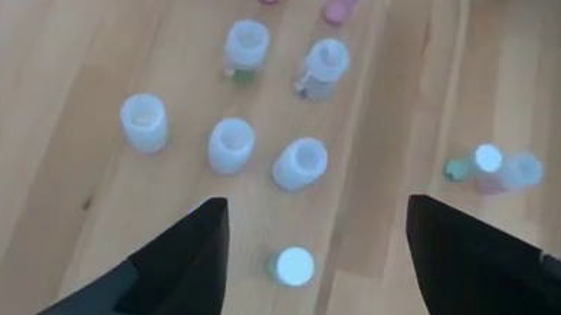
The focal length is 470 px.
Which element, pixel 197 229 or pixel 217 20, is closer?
pixel 197 229

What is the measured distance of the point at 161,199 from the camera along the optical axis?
382 mm

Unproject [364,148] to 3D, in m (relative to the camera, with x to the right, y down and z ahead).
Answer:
(0.084, -0.009, 0.475)

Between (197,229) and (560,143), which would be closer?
(197,229)

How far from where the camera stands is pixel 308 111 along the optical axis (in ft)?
1.397

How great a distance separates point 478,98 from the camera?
515mm

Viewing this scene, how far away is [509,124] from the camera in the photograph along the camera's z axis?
1.695 feet

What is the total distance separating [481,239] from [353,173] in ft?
1.259

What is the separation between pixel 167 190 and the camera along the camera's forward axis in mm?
385

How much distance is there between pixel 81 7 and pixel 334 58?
256 millimetres

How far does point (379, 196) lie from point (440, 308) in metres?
0.378

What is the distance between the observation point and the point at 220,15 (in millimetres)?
430

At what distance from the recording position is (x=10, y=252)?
0.390m

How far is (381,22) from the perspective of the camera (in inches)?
20.17

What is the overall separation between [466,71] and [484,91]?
29 millimetres

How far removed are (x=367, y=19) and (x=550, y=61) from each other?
0.248 m

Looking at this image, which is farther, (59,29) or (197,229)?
(59,29)

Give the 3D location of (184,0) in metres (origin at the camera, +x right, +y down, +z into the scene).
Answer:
(-0.088, -0.144, 0.426)

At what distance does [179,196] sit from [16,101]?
17.8 centimetres

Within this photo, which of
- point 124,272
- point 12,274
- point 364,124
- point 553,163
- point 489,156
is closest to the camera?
point 124,272

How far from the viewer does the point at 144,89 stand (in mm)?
400

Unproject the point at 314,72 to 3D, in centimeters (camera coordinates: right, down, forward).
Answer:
(2.7, -6.9, 38.1)

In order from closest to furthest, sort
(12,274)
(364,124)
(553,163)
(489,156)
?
1. (12,274)
2. (489,156)
3. (364,124)
4. (553,163)
